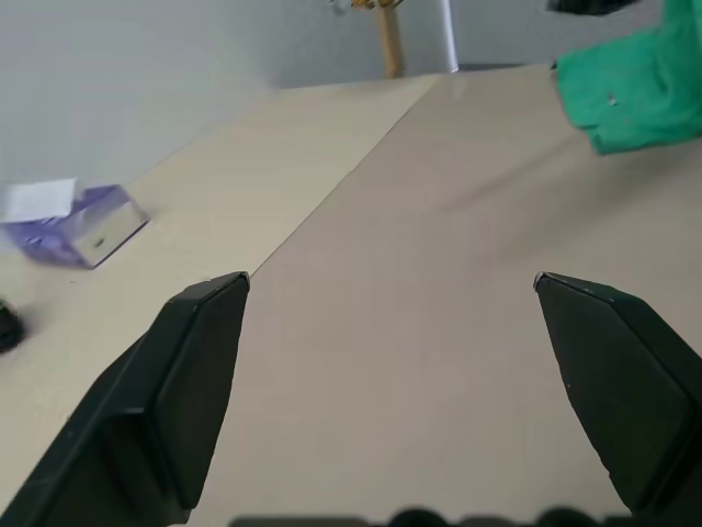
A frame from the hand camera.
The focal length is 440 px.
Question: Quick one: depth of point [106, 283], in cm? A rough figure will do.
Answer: 46 centimeters

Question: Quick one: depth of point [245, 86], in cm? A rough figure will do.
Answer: 82 centimeters

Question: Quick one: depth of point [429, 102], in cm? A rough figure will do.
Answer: 64 centimeters

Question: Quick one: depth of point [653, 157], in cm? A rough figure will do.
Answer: 38 centimeters

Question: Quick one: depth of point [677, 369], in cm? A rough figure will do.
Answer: 6 centimeters

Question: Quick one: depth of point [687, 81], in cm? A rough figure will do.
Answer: 42 centimeters

